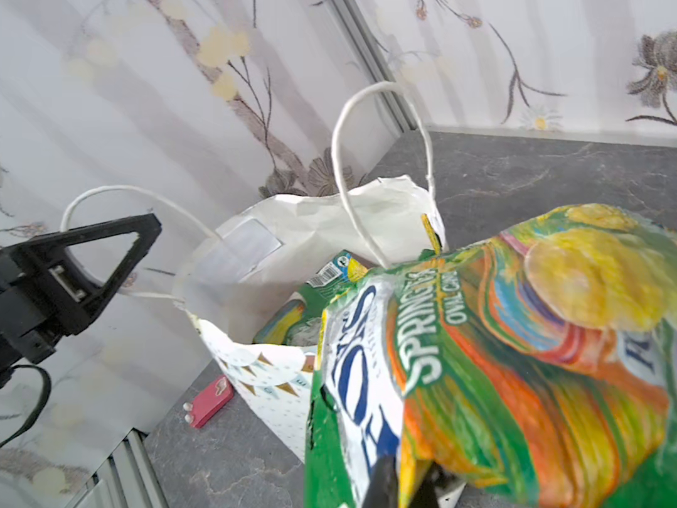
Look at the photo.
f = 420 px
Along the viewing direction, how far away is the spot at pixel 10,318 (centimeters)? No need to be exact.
29
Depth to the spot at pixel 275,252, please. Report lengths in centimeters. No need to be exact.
43
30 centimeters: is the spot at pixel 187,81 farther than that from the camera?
Yes.
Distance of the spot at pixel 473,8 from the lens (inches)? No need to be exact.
24
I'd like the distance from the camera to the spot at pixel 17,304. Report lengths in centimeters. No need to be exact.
30
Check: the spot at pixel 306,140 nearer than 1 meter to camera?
Yes.
